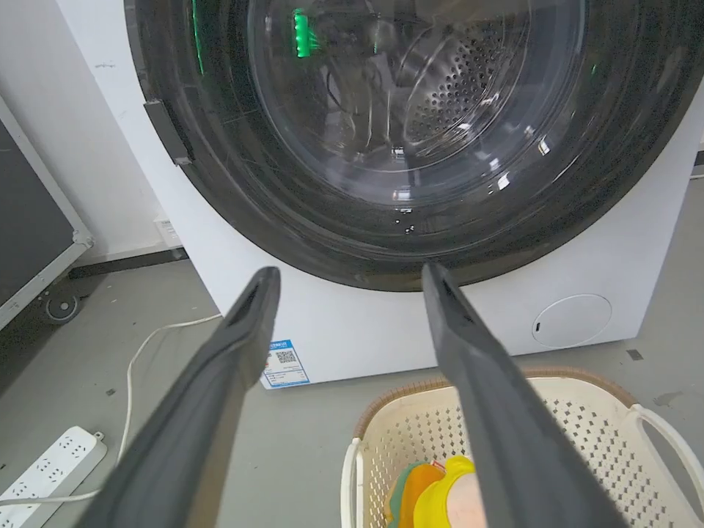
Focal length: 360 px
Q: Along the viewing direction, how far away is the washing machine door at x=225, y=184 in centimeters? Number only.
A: 37
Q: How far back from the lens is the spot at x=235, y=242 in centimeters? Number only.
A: 44
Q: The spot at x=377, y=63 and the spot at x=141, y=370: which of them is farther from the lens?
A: spot at x=141, y=370
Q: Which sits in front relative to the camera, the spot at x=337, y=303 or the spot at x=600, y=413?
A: spot at x=600, y=413
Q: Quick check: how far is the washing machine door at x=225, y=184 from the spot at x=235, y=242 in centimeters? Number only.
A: 10
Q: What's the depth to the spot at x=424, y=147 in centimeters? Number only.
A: 41
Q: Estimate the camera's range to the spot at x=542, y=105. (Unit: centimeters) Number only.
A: 36
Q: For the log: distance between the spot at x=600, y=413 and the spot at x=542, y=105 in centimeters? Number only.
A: 34
